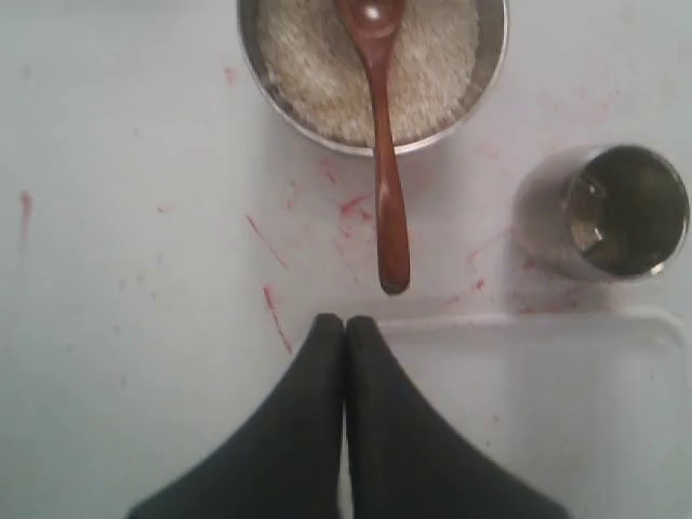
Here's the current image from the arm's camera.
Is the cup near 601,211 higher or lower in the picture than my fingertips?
higher
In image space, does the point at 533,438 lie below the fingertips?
yep
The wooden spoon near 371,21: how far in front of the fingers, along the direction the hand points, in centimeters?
approx. 21.0 centimeters
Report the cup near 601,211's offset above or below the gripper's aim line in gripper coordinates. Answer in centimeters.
down 3.2 centimeters
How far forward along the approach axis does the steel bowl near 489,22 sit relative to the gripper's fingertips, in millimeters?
approx. 204 millimeters
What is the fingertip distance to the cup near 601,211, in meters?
approx. 0.279 meters
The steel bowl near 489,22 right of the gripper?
yep
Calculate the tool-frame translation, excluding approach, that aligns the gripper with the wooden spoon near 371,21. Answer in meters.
right 0.017 meters, up 0.080 meters
